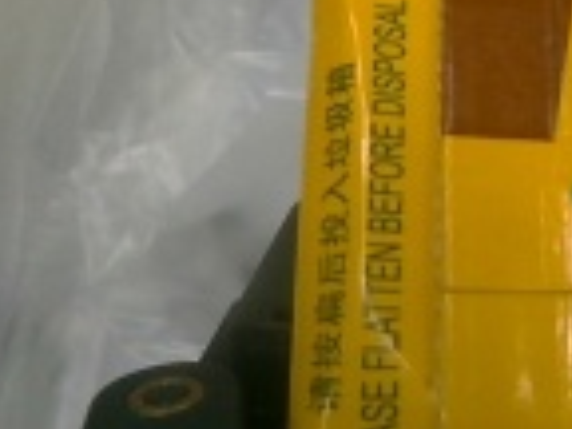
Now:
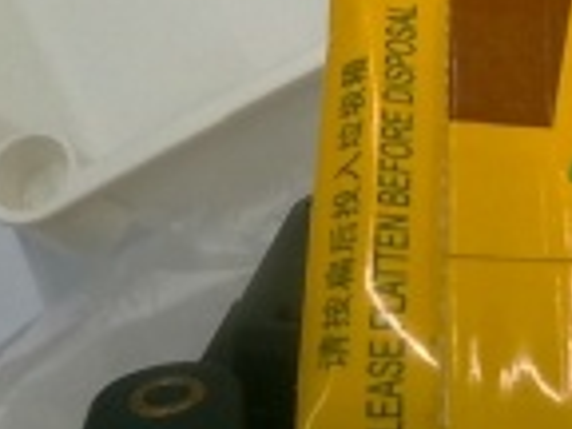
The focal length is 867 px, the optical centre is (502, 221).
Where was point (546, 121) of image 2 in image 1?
moved
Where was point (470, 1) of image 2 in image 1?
moved
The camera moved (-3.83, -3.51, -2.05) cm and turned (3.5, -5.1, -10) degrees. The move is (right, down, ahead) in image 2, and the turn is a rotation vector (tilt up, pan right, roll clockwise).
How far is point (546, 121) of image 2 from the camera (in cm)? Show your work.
Match in image 1: it moved, so can't triangulate
Depth by eye ≈ 7.8 cm
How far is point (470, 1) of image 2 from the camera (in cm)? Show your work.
Match in image 1: it moved, so can't triangulate
Depth by eye ≈ 8.3 cm
